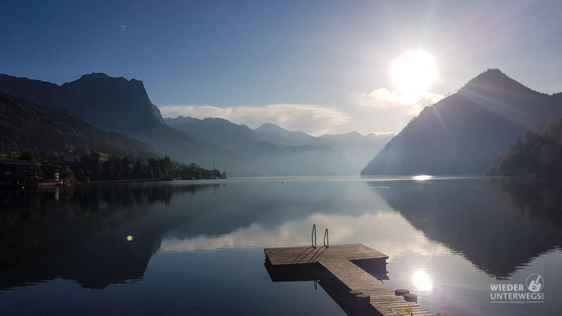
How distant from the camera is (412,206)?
6444 cm

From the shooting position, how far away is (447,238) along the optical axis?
3475 cm

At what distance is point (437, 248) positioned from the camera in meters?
30.7

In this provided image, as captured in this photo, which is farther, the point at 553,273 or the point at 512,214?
the point at 512,214

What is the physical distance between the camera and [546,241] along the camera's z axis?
31859 mm

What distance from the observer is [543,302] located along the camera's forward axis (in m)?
18.1

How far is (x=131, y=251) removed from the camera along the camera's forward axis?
3042 cm

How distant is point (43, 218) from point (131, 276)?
3402 cm

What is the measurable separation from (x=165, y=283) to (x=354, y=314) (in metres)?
11.1

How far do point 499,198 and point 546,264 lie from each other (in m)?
55.9

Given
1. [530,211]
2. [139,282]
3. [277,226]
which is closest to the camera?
[139,282]

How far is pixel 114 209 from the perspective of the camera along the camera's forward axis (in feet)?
201

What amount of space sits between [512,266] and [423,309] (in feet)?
46.4

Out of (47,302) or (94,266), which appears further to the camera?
(94,266)

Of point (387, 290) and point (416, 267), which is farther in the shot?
point (416, 267)

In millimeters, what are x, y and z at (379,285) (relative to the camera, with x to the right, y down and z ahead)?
(4879, 6335, 18438)

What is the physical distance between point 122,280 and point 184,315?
7624 mm

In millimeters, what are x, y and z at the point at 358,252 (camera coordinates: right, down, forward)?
(5614, 6860, 27016)

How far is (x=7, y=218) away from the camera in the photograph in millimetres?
48469

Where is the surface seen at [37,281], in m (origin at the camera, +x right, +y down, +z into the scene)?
(-14.37, 7.27, 21.89)

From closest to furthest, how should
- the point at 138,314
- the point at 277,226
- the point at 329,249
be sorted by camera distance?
the point at 138,314, the point at 329,249, the point at 277,226

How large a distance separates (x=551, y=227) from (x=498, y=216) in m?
10.1

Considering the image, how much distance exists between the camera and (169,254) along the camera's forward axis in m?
29.4
